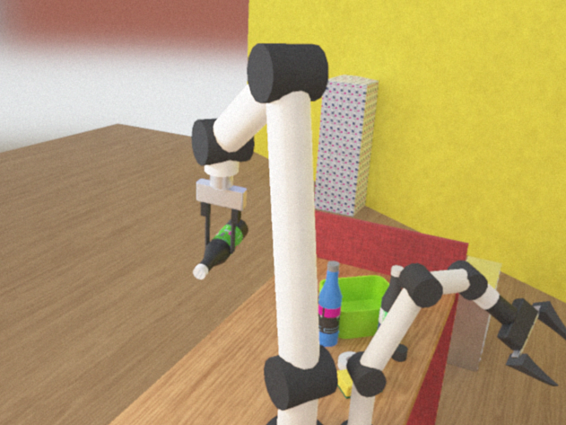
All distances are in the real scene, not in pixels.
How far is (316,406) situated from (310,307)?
0.701ft

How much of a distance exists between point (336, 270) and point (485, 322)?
1.523 meters

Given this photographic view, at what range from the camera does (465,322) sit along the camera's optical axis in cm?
270.1

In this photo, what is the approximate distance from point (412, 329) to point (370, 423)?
507mm

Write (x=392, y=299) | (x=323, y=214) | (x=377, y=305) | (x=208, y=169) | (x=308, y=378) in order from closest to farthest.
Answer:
(x=308, y=378) < (x=208, y=169) < (x=392, y=299) < (x=377, y=305) < (x=323, y=214)

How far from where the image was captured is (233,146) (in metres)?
1.183

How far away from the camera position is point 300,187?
3.244 feet

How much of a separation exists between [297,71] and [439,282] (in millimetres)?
457

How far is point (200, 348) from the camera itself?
1459mm

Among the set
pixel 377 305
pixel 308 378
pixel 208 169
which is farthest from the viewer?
pixel 377 305

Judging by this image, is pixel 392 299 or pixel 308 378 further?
pixel 392 299

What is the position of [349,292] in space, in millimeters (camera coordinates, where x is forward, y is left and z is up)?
(1708, -202, -242)

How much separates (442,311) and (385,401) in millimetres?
485

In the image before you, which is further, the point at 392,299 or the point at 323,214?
the point at 323,214

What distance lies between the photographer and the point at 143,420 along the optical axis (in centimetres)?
120.6

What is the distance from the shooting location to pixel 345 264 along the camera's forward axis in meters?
1.962

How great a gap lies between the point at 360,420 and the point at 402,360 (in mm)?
358

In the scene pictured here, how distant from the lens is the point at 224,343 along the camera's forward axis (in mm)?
1483

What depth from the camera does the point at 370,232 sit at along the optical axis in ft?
6.178

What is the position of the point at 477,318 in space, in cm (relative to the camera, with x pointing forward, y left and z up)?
(267.0, -92.4, -50.2)

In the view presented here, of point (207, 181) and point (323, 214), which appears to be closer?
point (207, 181)

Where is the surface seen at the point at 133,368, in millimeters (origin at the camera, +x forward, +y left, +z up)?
(2646, 704, -734)

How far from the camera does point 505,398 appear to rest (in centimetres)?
258.6
